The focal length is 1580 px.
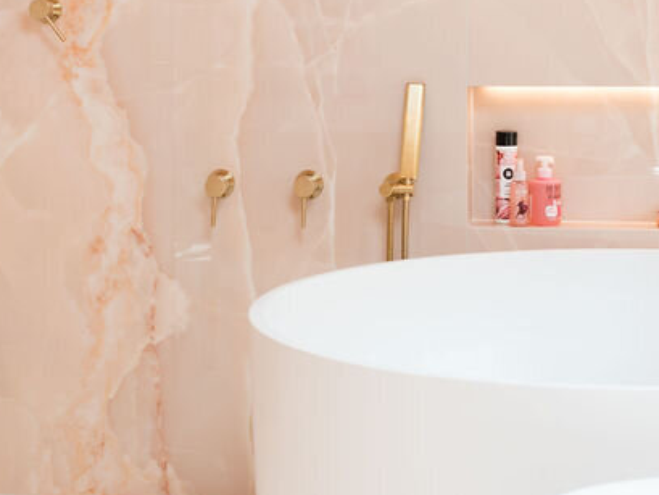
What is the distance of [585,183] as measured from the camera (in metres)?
4.03

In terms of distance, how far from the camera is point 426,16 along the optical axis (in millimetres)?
3958

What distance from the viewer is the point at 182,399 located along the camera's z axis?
159 inches

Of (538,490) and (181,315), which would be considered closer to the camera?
(538,490)

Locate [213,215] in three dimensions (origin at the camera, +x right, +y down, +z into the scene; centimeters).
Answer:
(-29, -8, 401)

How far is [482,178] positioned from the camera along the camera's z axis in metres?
4.06

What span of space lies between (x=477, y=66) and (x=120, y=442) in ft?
4.33

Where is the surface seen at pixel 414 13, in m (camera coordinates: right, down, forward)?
(0.21, -0.58, 3.96)

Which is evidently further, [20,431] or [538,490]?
[20,431]

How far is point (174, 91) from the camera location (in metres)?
4.00

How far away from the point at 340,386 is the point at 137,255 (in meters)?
1.71

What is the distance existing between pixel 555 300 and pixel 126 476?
1.19 metres

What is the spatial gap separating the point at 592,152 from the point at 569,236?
23 cm

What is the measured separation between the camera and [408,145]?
12.8 feet

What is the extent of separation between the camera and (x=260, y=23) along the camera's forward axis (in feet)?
13.0

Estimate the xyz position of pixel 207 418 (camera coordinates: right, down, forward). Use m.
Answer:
(-0.31, 0.44, 4.05)

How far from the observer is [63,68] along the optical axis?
4.02m

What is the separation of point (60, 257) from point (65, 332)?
197 millimetres

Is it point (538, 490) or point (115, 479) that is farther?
point (115, 479)

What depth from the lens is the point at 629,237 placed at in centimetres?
393

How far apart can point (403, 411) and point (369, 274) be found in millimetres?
1245
